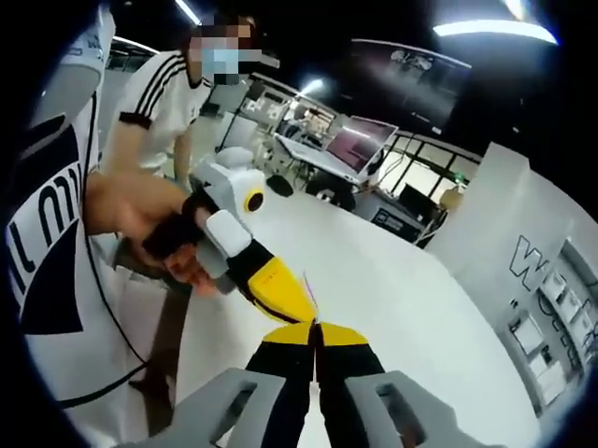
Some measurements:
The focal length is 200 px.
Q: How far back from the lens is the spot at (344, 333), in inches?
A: 3.6 in from the camera.
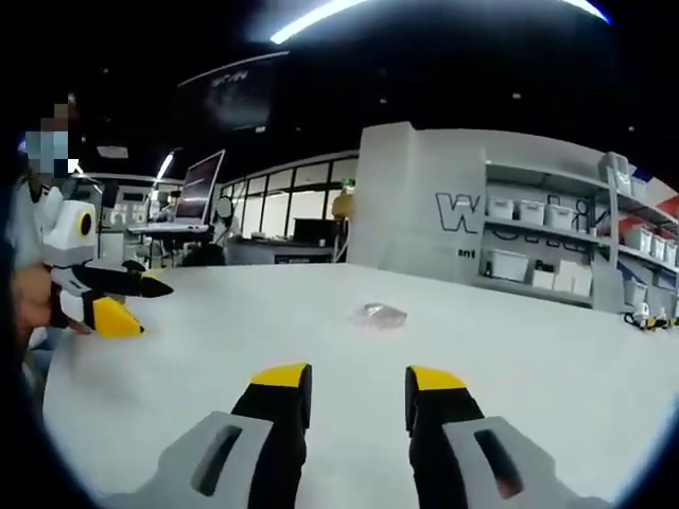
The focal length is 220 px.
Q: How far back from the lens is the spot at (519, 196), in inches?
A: 82.2 in from the camera.
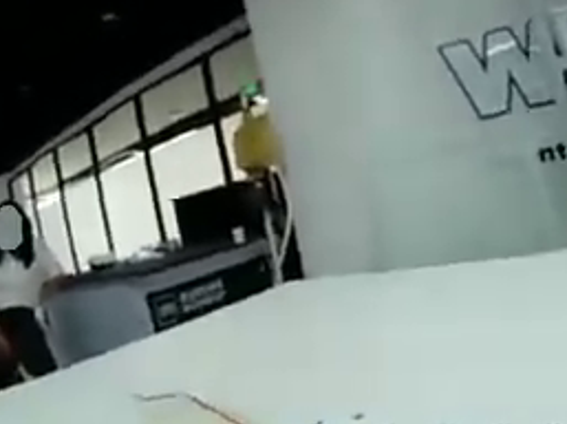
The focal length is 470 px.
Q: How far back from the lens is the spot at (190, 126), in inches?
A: 170.5 in from the camera.
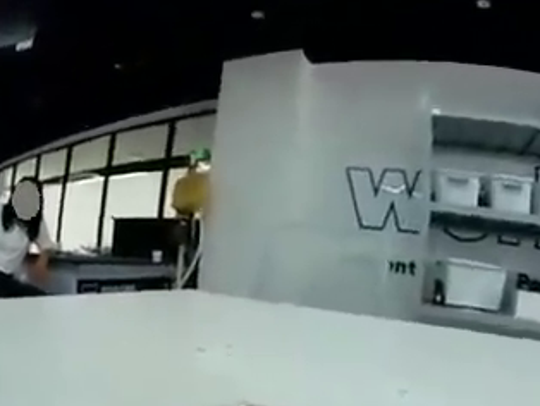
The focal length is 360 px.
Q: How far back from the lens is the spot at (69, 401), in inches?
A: 8.6 in from the camera.
